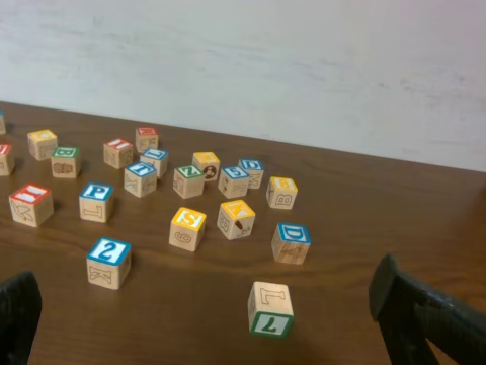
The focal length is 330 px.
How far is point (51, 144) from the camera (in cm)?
44.9
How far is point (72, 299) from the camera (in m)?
0.276
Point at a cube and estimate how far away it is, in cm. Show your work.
Pixel: (269, 299)
Opposite edges: (270, 283), (270, 336)
Size in pixels = 336 - 283 = 53 px
Real size: about 4.2 cm
Depth = focal length * real size / size in pixels = 330 * 4.2 / 53 = 26.2 cm
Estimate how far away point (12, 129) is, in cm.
52.3
